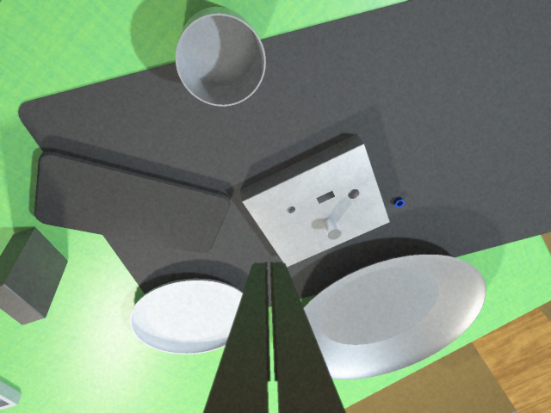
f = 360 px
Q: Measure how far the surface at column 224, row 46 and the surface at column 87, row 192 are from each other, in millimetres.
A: 166
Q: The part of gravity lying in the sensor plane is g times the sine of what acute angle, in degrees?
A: 39
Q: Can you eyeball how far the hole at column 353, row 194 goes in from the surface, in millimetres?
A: 7
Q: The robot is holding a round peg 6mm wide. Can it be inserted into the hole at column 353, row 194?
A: Yes
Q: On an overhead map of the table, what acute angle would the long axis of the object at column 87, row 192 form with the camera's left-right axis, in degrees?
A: 24
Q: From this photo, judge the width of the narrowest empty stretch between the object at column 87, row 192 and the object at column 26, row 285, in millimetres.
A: 14
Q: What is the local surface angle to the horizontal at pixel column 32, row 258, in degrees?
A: 90
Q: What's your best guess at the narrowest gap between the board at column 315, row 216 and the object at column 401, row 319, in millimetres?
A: 39
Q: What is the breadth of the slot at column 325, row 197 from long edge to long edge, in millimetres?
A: 8
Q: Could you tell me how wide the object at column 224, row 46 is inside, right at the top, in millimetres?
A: 55
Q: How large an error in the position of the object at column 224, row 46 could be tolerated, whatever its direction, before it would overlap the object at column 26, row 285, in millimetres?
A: 202
